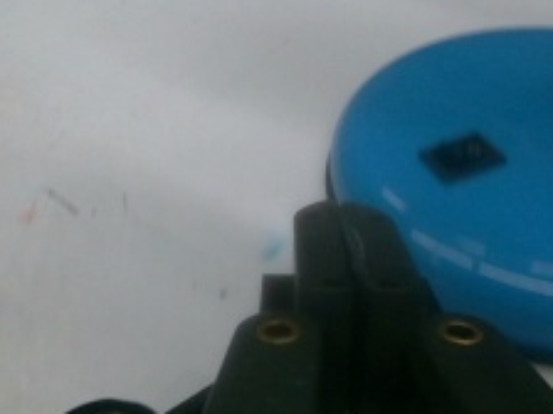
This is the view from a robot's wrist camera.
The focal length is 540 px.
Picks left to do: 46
**What depth does the camera see the spot at (x=462, y=156) at in inches?**
I'd estimate 6 inches.

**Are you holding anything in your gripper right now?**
No, your gripper's fingers look closed with nothing visible between them.

**please estimate depth for pixel (x=87, y=237)
Answer in inches.**
It's 8 inches away.

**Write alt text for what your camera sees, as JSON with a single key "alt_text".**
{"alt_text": "A dark robot gripper in front of a shiny, rounded blue object with a black diamond-shaped mark, on a pale, lightly marked surface."}

**Which of pixel (x=216, y=6) and pixel (x=28, y=368) is at the front, depth-wise?**
pixel (x=28, y=368)

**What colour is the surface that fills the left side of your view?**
It is a whitish, pale grey colour.

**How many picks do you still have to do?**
46 picks

**i need the depth for pixel (x=480, y=341)
Answer in inches.**
Roughly 3 inches.

